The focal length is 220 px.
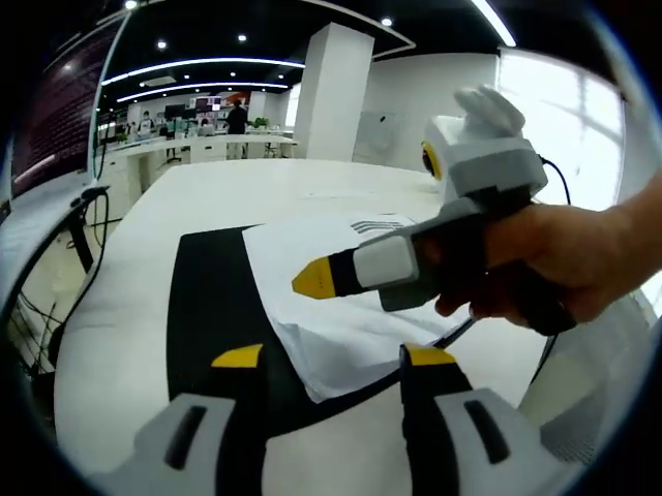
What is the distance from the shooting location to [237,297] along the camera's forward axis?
0.221 meters

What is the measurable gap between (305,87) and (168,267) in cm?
317.3

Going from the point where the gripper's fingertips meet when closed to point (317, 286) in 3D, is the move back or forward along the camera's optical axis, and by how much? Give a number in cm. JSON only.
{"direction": "forward", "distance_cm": 2.3}

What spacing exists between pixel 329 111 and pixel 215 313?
2918 mm

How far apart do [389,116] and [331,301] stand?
3.476 meters

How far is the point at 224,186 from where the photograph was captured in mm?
543

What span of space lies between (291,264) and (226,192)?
1.149 ft

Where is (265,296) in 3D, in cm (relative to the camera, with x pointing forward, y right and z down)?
(22.9, -7.6, 5.3)

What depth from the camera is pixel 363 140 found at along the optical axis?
133.58 inches

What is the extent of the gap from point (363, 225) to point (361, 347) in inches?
10.10

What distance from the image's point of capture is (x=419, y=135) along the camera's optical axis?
99.32 inches

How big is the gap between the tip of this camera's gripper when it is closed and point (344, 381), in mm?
65

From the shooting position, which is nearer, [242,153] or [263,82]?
[242,153]

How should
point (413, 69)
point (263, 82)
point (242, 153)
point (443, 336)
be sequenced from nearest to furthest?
point (443, 336) < point (413, 69) < point (242, 153) < point (263, 82)

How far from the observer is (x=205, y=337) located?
167mm

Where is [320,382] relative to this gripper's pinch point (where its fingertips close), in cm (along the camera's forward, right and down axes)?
(3.7, -1.5, 5.1)

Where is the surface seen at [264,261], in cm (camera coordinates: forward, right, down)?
(28.0, -9.3, 1.8)

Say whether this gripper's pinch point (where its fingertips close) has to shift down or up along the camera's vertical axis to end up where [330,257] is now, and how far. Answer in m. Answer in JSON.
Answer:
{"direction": "up", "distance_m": 0.053}

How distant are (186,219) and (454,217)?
0.436 metres

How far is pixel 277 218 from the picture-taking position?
40.1 centimetres

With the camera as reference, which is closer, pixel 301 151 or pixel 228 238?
pixel 228 238

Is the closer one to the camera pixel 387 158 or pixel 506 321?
pixel 506 321

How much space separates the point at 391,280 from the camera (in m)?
0.102

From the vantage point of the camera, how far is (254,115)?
5.593 m

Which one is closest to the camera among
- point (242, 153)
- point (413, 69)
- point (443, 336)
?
point (443, 336)

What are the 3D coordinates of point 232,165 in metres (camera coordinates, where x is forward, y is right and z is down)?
(0.778, -0.415, -0.337)

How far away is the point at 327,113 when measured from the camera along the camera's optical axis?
2.454 meters
